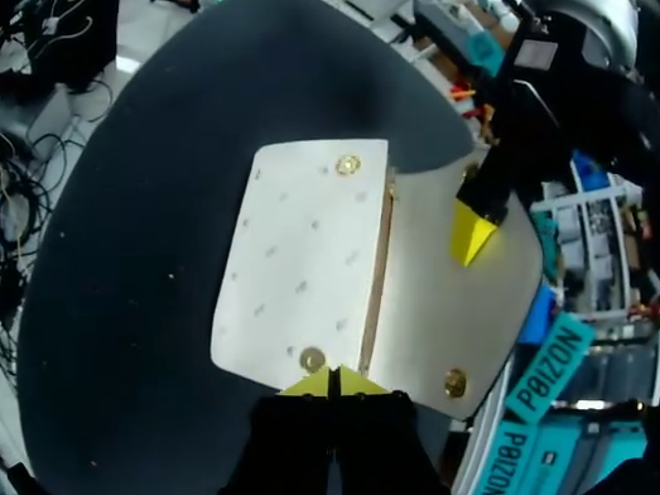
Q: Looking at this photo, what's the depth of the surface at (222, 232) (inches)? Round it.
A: 10 in
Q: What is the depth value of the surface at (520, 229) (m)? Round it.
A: 0.13 m
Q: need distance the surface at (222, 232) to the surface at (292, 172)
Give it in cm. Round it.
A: 9 cm
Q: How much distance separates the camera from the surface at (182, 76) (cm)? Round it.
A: 24 cm
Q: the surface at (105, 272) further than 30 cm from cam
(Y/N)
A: N
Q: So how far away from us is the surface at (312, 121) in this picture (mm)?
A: 331 mm
